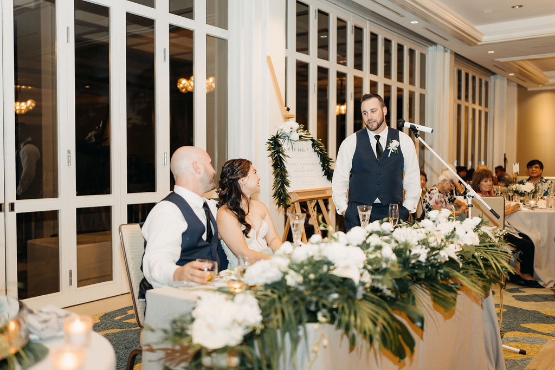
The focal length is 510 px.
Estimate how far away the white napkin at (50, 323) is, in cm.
140.0
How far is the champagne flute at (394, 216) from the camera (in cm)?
272.1
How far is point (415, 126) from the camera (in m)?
3.314
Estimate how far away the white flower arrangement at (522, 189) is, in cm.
698.0
